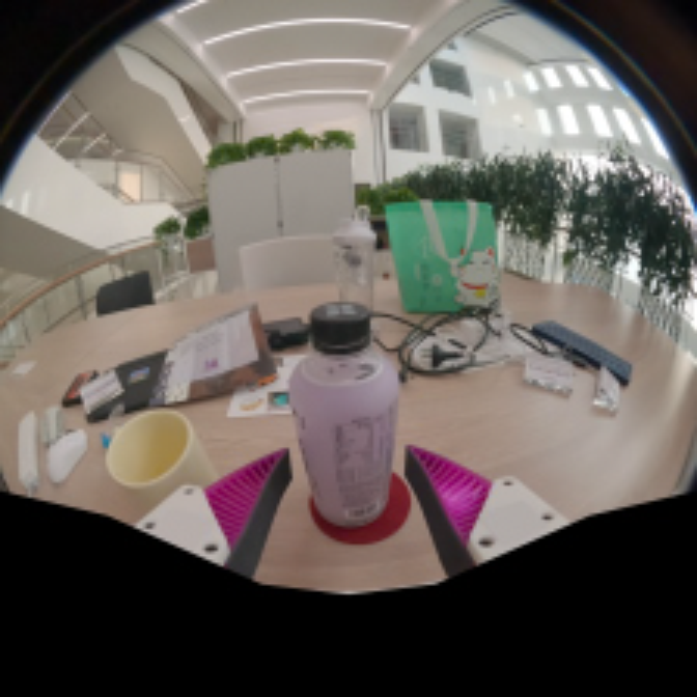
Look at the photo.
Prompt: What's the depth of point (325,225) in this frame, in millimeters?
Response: 2633 millimeters.

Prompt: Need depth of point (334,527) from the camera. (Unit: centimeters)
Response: 18.8 centimeters.

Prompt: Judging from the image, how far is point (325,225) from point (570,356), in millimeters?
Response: 2669 millimeters.

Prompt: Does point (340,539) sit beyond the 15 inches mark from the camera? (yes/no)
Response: No.

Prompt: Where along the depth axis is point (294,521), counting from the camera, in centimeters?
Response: 19.2 centimeters.

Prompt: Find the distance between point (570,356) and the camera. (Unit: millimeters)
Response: 398 millimeters.

